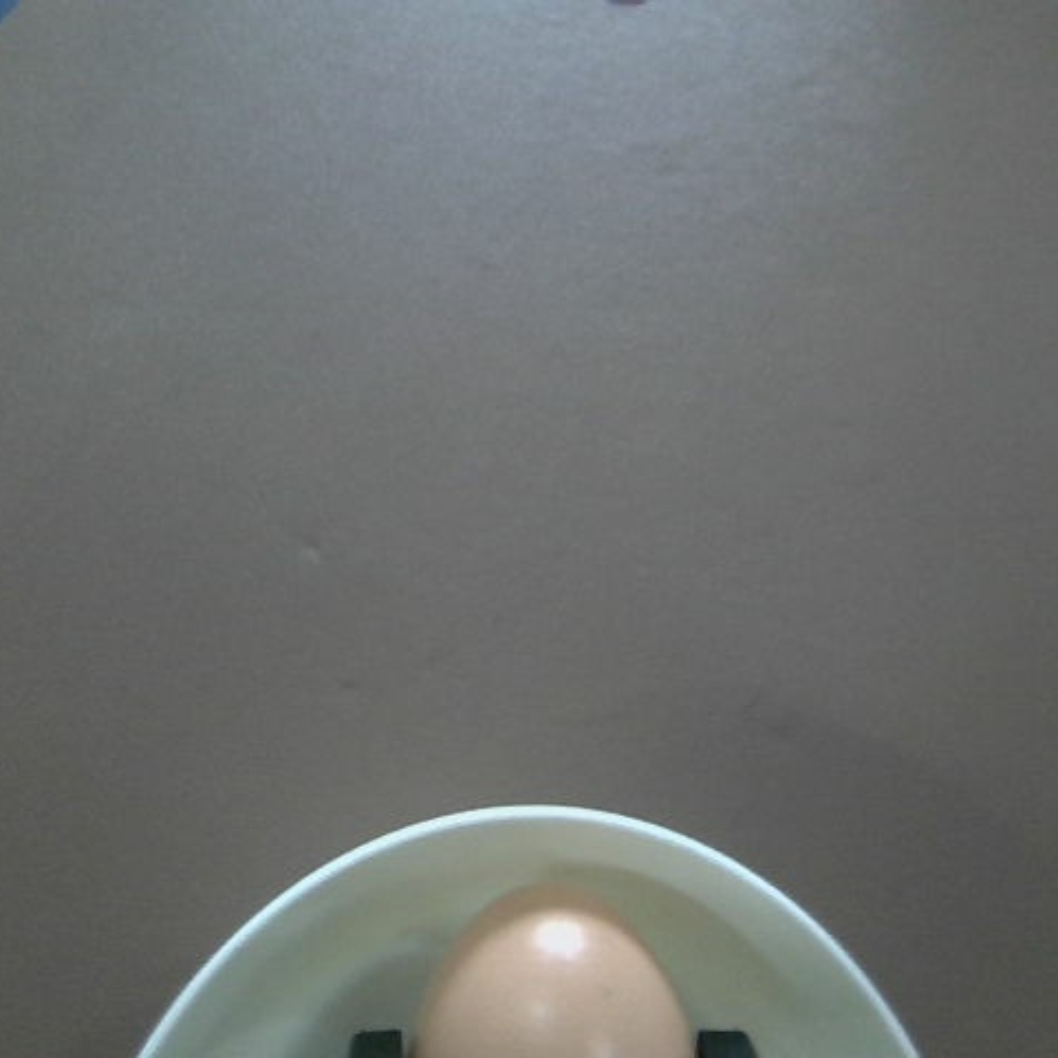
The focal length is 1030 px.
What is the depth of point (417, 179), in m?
0.28
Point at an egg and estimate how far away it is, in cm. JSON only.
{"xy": [545, 979], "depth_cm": 15.8}
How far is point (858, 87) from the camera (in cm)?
31.3
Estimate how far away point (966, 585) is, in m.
0.25
